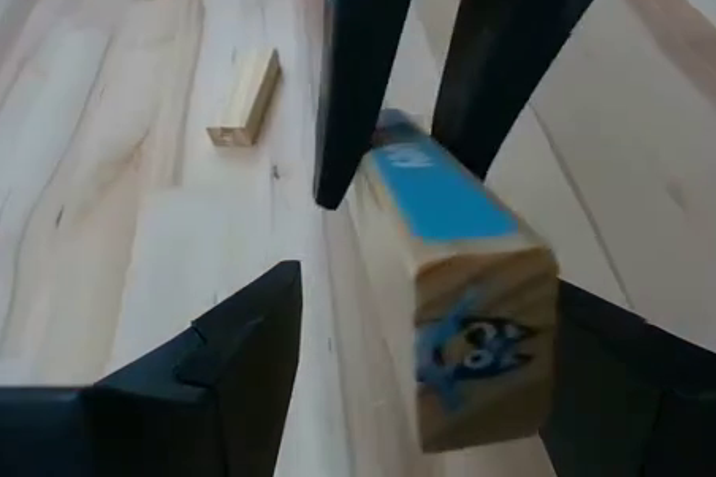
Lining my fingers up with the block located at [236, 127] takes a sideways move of 7.7 cm to the left.
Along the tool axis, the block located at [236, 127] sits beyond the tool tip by 19.4 cm.
